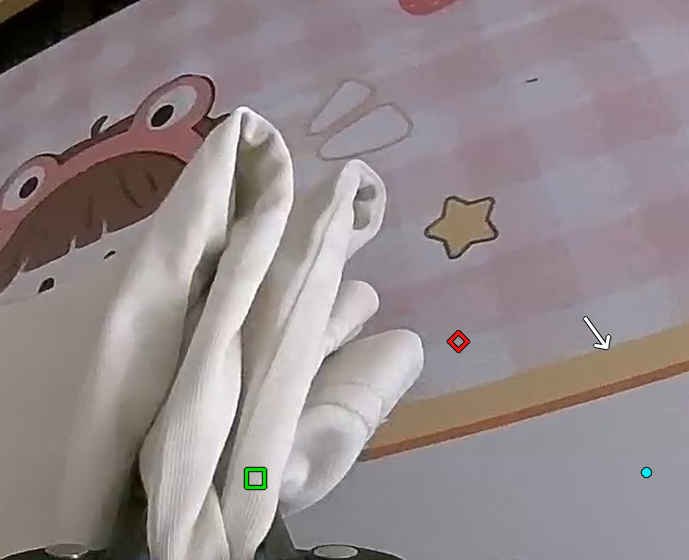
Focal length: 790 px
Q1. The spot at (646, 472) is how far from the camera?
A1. 19.5cm from the camera.

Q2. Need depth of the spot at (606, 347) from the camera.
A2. I'd say 22.1cm.

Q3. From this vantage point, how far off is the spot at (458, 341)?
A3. Maybe 24.1cm.

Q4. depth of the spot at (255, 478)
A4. Maybe 11.7cm.

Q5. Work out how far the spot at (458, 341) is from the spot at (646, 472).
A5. About 7.2cm.

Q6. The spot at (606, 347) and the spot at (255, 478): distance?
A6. Estimated: 13.7cm.

